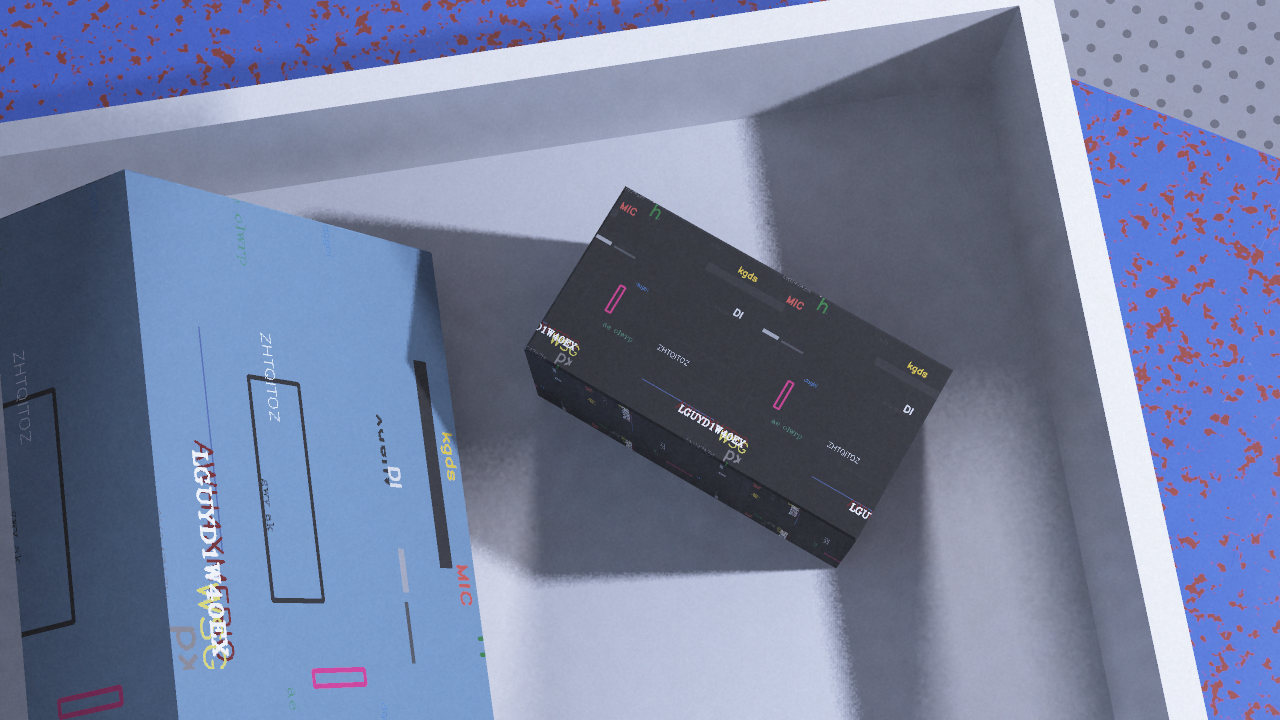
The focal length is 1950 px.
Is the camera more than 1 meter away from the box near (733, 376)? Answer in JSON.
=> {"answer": false}
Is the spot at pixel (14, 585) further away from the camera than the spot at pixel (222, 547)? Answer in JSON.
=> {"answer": true}
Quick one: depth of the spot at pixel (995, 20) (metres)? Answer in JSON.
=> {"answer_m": 0.666}
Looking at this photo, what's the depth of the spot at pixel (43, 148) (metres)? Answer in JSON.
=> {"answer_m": 0.648}
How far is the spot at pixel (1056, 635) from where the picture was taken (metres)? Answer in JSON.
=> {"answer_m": 0.680}
